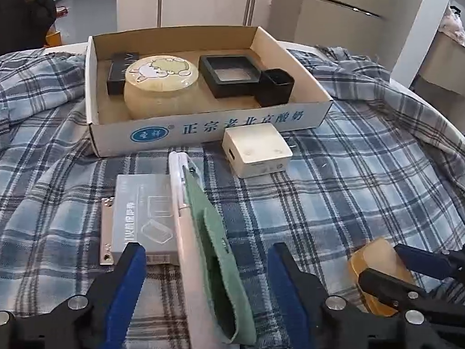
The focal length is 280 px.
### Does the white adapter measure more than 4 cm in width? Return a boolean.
True

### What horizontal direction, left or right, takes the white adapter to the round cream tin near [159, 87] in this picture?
left

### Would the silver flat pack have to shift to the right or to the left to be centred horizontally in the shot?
right

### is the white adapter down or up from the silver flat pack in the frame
up

